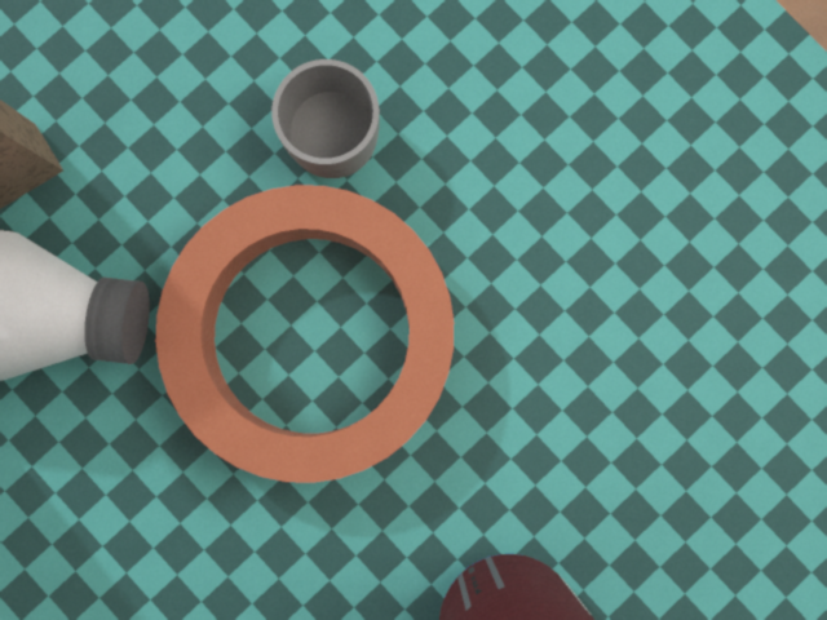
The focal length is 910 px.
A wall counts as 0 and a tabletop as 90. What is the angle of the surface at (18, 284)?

About 58°

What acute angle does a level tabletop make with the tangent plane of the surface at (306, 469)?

About 0°

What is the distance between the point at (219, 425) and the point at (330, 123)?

About 12.4 cm

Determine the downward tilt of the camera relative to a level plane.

About 85°

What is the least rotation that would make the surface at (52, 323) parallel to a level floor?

About 29°

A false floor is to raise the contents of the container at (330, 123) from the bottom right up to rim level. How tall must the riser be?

About 2.7 cm

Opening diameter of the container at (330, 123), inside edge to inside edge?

About 3.5 cm

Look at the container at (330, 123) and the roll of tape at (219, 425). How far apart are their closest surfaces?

About 0.7 cm

